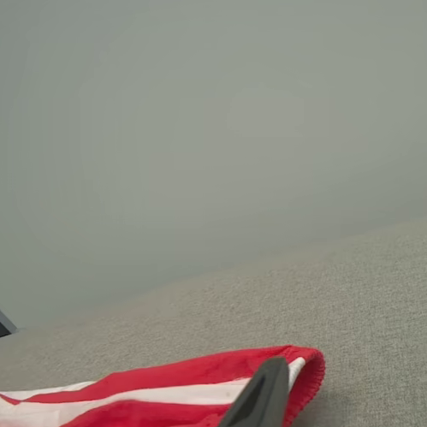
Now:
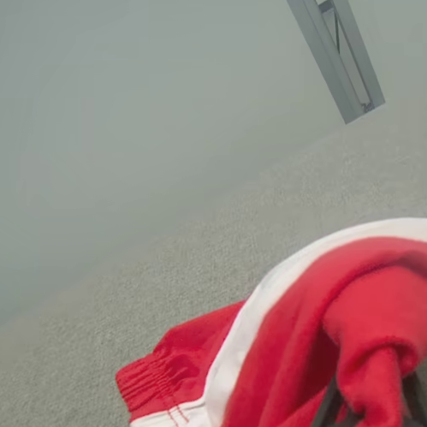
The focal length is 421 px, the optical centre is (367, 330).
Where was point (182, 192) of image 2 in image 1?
[326, 215]
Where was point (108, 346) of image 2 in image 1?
[293, 338]
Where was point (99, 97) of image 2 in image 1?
[287, 116]
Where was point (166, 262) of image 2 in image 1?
[348, 273]
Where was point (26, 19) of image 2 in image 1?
[250, 36]
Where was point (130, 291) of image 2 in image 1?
[311, 291]
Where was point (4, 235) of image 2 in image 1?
[161, 214]
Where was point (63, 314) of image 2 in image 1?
[235, 296]
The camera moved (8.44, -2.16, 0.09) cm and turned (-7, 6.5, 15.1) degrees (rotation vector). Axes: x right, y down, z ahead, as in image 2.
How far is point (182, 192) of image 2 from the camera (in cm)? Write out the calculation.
Match in image 1: (326, 215)
Lens distortion: small
Without the rotation = (326, 215) rotated by (7, -6.5, -15.1) degrees = (237, 177)
Shift in x = 237 - 182 = 55 px
Pixels from centre = 237 - 367 = -130 px
Depth = (focal length * move right - pixels from centre * move ahead) / shift = (421 * 8.44 - (-130) * 0.09) / 55 = (3553.24 - (-11.7)) / 55 = 3564.94 / 55 = 64.8 cm
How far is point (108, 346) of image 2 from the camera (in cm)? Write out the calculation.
Match in image 1: (293, 338)
Lens distortion: small
Without the rotation = (293, 338) rotated by (7, -6.5, -15.1) degrees = (241, 313)
Shift in x = 241 - 108 = 133 px
Pixels from centre = 241 - 367 = -126 px
Depth = (focal length * move right - pixels from centre * move ahead) / shift = (421 * 8.44 - (-126) * 0.09) / 133 = (3553.24 - (-11.34)) / 133 = 3564.58 / 133 = 26.8 cm
